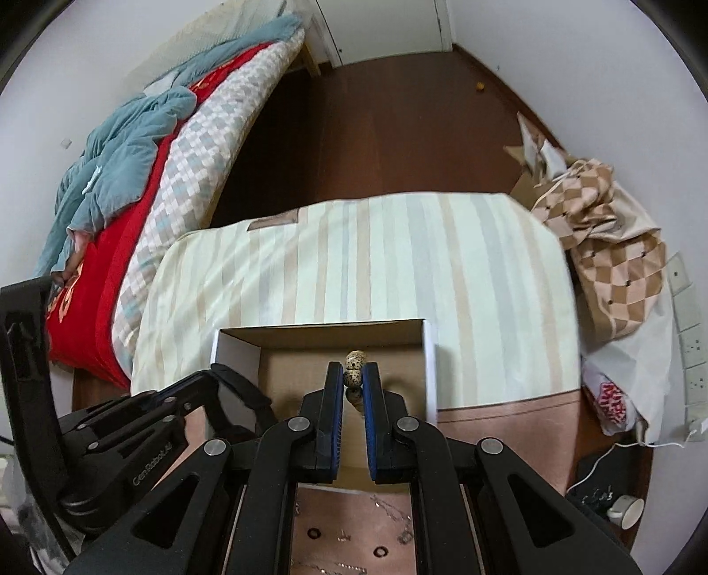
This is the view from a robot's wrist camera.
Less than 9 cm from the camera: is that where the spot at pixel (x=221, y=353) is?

No

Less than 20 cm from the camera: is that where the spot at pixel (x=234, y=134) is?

No

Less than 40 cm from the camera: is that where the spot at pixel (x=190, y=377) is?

Yes

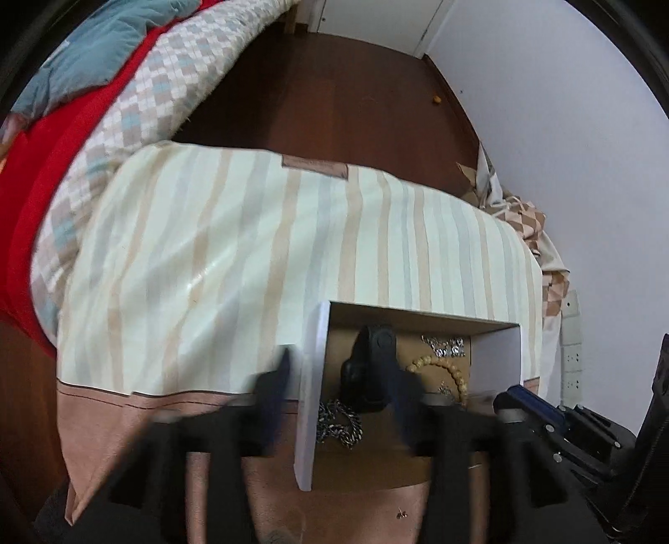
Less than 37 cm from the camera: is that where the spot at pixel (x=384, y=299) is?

Yes

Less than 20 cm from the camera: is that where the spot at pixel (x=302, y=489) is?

Yes

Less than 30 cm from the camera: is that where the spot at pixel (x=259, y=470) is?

Yes

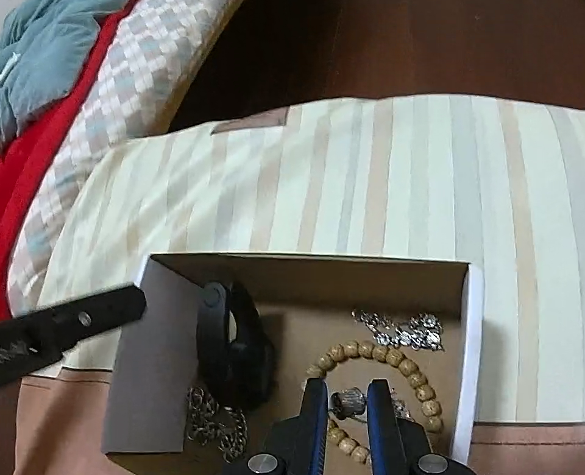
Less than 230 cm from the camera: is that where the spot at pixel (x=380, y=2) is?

Yes

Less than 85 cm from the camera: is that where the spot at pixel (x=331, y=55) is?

No

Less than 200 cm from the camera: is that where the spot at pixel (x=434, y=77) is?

Yes

